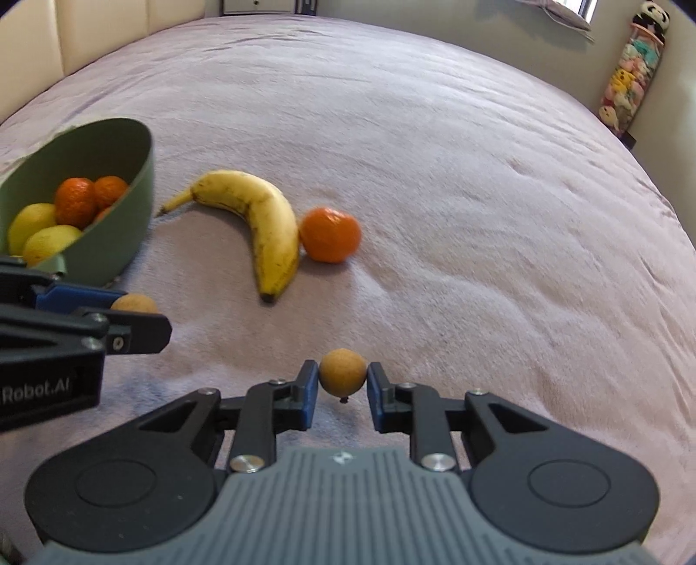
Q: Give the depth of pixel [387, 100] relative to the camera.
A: Approx. 472 mm.
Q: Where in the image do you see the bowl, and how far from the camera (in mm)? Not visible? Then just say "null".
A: [144, 173], 187 mm
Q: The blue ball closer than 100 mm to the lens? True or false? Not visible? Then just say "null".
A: null
